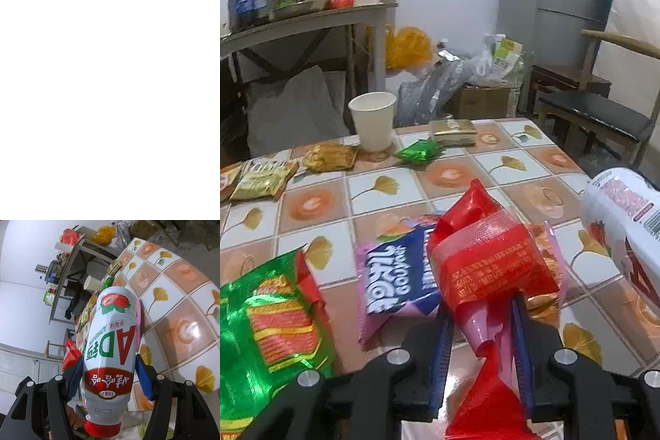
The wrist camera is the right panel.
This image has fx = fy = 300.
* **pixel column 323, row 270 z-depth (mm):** 290
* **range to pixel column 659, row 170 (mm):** 1205
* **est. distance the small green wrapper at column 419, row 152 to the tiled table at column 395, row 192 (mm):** 81
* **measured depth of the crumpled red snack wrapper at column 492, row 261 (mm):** 110
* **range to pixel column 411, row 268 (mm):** 245
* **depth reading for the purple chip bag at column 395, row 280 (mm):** 235
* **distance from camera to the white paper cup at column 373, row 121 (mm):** 432
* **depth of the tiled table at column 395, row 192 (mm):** 392
